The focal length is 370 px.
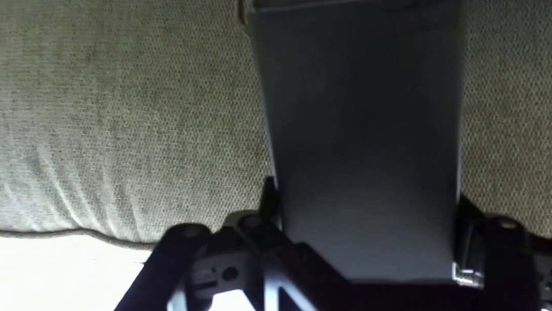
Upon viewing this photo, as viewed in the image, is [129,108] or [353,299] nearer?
[353,299]

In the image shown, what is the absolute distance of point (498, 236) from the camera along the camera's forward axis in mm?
113

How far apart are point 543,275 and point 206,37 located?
0.28 metres

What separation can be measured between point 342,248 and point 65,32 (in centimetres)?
31.4

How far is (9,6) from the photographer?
1.153 feet

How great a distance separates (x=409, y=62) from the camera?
11.9 cm

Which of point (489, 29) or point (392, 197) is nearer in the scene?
point (392, 197)

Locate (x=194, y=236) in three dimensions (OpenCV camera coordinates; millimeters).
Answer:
(-24, 24, 112)

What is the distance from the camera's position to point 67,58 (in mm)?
332

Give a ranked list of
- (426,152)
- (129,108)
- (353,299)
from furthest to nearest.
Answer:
(129,108), (426,152), (353,299)

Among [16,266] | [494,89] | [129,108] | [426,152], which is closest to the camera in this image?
[426,152]

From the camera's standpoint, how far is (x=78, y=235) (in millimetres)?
392

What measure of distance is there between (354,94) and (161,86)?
230 mm

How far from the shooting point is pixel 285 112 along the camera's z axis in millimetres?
133

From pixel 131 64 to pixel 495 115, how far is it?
11.65 inches

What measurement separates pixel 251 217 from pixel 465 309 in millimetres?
66

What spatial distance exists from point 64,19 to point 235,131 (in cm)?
18.3

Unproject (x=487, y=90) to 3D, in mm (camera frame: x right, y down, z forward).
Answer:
(164, -51, 287)

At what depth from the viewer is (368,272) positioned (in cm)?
15.5

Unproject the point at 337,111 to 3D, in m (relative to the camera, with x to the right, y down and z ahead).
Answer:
(0.021, -0.015, 0.131)

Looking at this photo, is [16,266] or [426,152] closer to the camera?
[426,152]

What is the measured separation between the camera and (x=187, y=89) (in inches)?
12.39

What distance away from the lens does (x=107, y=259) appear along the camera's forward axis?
40.9 centimetres
